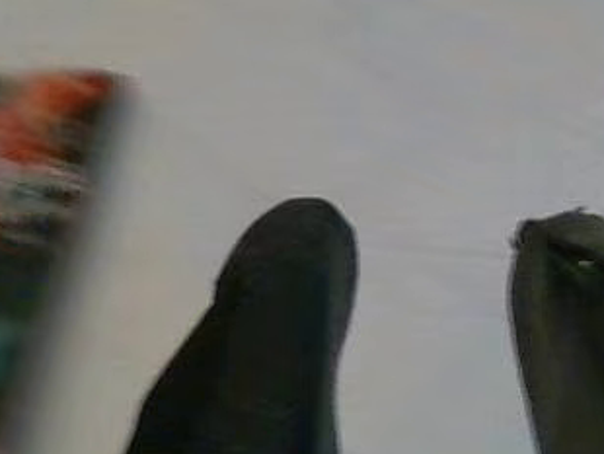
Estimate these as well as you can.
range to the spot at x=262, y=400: 2.5 inches
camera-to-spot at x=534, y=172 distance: 14.3 inches
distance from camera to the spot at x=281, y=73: 16.2 inches
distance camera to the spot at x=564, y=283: 3.2 inches
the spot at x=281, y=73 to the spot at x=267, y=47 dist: 1.0 inches
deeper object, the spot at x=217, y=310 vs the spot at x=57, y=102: The spot at x=57, y=102
